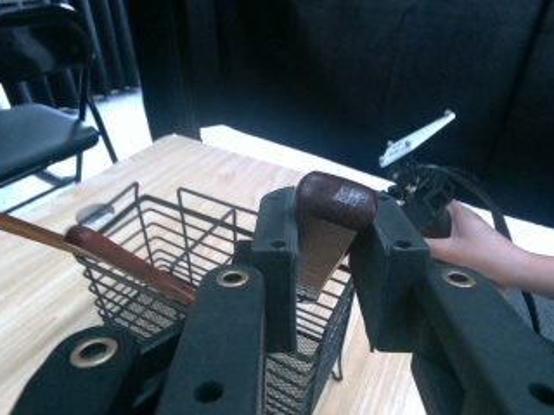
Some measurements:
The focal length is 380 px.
Please tell me the depth of the point at x=6, y=363 as seen from the camera. Roughly is fine.
Somewhere near 0.35 metres.
From this vantage point, how far off is the wooden-handled utensil at x=329, y=218? Roughly is fine.
Roughly 0.09 metres from the viewpoint.
Give the depth of the point at x=212, y=54 relative to the camera. Roughly is fine.
Estimated at 1.59 metres.
